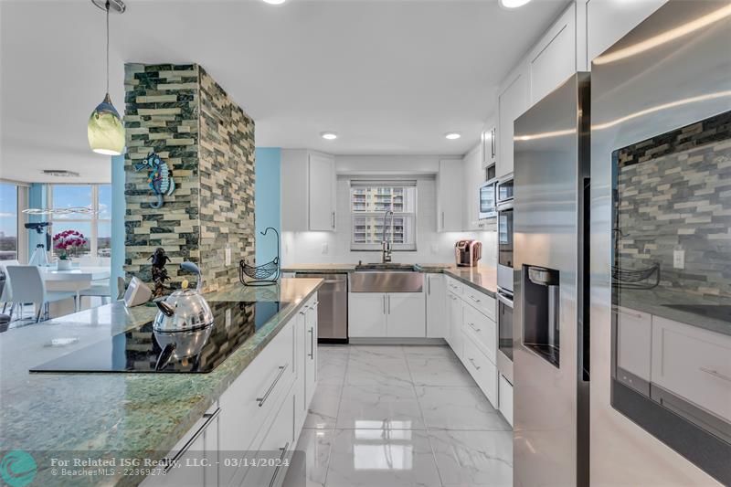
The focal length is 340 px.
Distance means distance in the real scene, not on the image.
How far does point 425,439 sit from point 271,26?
246 centimetres

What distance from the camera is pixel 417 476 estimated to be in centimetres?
176

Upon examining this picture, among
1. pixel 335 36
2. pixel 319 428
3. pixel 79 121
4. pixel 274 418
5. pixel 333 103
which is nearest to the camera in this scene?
pixel 274 418

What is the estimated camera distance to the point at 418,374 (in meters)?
3.10

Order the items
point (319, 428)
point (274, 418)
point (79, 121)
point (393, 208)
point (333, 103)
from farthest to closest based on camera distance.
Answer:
point (393, 208), point (79, 121), point (333, 103), point (319, 428), point (274, 418)

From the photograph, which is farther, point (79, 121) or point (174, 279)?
point (79, 121)

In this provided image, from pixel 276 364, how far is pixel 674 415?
124 cm

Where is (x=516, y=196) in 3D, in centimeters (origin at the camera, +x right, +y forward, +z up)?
(63, 141, 19)

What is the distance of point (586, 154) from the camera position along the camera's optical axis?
102 cm

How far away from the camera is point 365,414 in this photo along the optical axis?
2.36m

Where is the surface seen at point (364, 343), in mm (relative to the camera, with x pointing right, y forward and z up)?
(-16, 4000, -1174)

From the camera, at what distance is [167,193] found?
202 centimetres

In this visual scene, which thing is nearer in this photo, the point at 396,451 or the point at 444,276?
the point at 396,451

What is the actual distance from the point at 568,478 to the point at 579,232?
76 centimetres

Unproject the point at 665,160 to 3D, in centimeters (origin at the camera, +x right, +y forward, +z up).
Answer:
(63, 71, 17)

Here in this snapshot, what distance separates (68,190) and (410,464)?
336 inches

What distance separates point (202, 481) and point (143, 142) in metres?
1.99

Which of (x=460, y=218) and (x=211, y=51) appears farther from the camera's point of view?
(x=460, y=218)

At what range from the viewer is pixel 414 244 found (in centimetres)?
471

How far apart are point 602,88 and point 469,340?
7.72ft

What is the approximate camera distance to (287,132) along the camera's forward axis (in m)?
3.44

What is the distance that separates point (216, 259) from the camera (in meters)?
2.25

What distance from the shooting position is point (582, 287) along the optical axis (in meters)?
1.01
